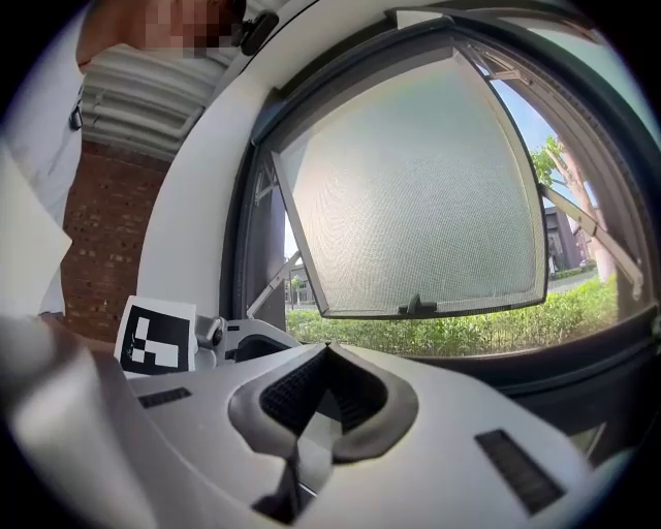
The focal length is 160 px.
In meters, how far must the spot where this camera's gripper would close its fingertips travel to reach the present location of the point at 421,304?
0.43

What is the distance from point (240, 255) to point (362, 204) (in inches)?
16.12

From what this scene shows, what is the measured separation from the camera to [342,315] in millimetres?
596

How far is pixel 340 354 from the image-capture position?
3.55 inches

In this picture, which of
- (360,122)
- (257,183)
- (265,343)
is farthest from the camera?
(257,183)

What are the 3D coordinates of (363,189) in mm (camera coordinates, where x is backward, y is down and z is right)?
(-458, -243, 101)

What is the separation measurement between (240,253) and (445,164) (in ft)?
2.08

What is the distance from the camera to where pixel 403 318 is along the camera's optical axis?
0.46 metres

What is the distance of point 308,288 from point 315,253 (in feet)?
0.49

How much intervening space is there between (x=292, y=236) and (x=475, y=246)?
2.016 feet

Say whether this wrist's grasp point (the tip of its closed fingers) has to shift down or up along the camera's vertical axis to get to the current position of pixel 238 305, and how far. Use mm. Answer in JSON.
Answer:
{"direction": "down", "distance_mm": 58}

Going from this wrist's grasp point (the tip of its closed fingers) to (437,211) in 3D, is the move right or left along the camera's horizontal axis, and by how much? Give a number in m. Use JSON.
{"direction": "right", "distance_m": 0.295}

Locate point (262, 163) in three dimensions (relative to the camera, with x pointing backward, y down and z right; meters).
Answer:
(-0.528, -0.412, -0.273)

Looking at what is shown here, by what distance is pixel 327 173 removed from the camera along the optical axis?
0.50 metres

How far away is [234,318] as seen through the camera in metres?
0.40

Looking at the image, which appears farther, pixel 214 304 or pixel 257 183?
pixel 257 183

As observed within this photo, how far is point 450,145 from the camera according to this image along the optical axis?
289 millimetres

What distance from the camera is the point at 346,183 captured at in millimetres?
480

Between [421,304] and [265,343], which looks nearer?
[265,343]

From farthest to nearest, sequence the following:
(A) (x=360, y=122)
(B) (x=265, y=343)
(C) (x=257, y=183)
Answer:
(C) (x=257, y=183) → (A) (x=360, y=122) → (B) (x=265, y=343)

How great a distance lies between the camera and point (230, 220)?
0.46 metres

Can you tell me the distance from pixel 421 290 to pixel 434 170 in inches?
13.58

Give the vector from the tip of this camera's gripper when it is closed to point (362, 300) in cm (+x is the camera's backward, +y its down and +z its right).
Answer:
(-45.5, 7.1, 12.1)

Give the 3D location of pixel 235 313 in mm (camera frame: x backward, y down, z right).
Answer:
(-397, 135, -273)

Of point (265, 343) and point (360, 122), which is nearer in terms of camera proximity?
point (265, 343)

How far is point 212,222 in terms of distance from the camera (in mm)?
428

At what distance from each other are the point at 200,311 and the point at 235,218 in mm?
313
